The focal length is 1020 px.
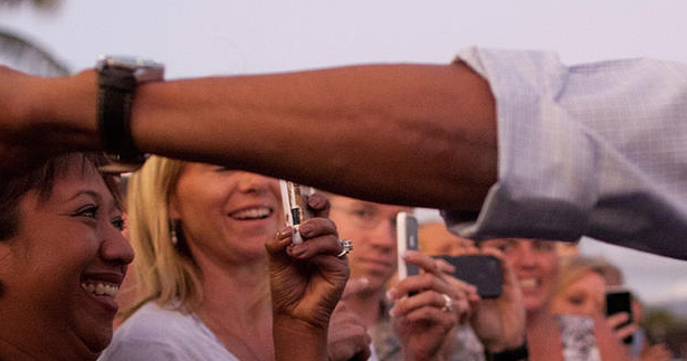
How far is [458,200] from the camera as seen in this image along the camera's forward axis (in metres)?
1.41

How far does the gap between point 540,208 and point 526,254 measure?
12.2 ft

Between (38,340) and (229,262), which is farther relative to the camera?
(229,262)

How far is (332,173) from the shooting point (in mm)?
1392

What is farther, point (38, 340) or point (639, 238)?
point (38, 340)

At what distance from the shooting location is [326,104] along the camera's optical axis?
138 cm

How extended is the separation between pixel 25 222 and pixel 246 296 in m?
0.99

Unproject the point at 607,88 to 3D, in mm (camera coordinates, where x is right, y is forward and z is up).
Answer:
(366, 1405, 127)

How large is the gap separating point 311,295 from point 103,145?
41.8 inches

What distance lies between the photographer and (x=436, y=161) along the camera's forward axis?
1376mm

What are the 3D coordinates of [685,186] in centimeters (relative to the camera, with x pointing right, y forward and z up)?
(47, 138, -1)

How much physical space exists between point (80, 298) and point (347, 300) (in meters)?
1.65

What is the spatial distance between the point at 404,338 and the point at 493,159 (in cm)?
221

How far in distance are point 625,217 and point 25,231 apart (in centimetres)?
157

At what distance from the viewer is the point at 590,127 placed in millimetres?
1361

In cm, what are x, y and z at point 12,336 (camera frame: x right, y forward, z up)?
(-77, 241, -37)

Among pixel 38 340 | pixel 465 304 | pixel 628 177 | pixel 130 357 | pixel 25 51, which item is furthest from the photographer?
pixel 25 51

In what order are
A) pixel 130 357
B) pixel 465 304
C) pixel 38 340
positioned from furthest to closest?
pixel 465 304 > pixel 130 357 > pixel 38 340

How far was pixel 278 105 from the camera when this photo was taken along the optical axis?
1395mm

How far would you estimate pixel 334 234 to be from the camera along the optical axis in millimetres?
2487

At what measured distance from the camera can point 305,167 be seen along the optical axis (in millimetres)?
1396

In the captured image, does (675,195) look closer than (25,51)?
Yes

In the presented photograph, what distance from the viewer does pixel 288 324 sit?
96.6 inches
